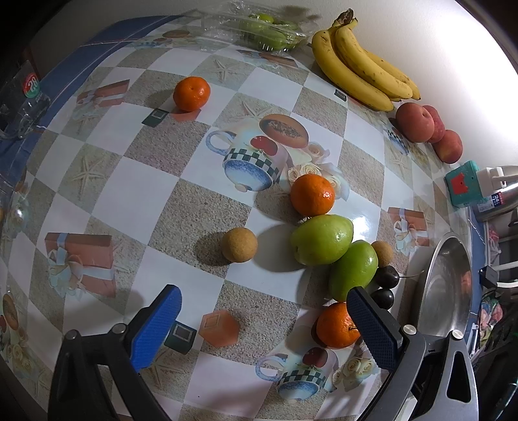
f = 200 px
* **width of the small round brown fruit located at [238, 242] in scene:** 25 mm
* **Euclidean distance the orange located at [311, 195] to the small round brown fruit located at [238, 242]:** 64 mm
